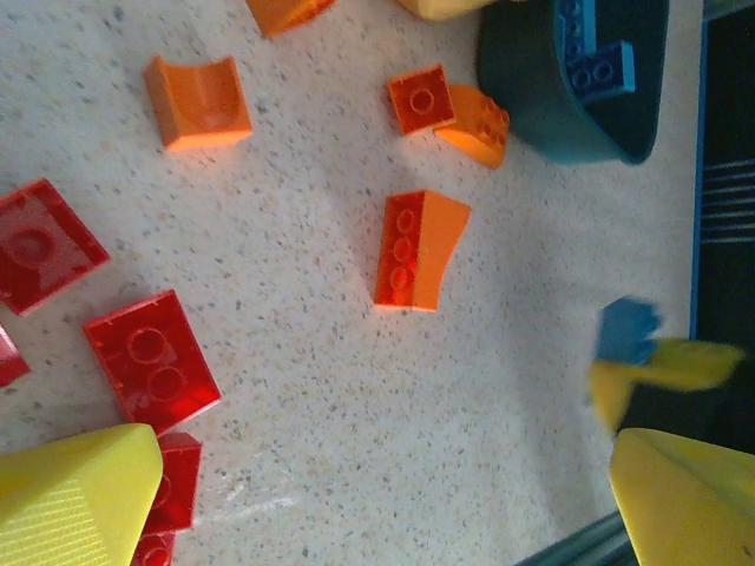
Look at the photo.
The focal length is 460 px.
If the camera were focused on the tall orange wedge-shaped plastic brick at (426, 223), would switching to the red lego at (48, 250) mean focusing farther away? no
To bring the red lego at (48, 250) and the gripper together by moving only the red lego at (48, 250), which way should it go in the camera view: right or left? right
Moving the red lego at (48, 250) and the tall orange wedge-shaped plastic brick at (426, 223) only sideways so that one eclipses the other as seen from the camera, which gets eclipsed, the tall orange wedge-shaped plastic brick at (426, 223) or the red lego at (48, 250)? the tall orange wedge-shaped plastic brick
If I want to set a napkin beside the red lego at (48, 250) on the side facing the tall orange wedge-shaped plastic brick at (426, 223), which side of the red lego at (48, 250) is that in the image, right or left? right
